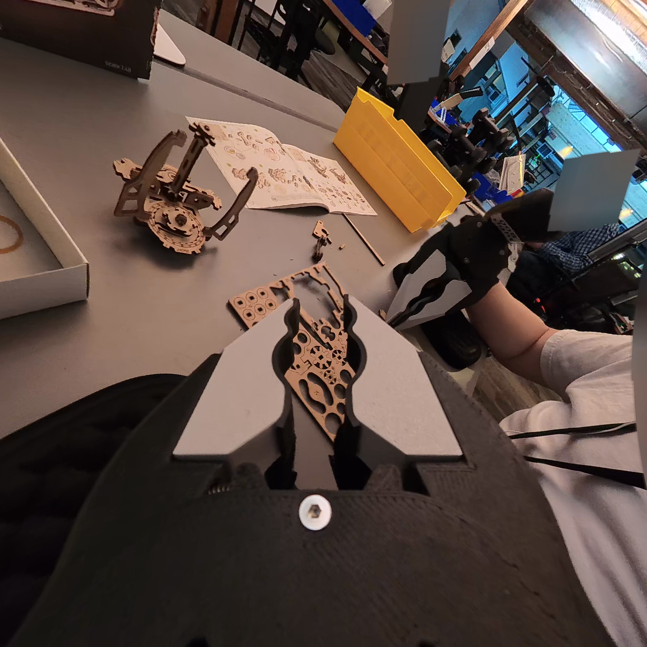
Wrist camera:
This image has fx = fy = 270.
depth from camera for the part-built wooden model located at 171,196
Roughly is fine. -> Approximately 8 inches.
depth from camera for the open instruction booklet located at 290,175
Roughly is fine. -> Approximately 14 inches.
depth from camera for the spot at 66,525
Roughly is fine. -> Approximately 4 inches.
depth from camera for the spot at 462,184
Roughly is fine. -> Approximately 47 inches.
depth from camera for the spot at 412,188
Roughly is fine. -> Approximately 21 inches.
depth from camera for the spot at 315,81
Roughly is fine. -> Approximately 154 inches.
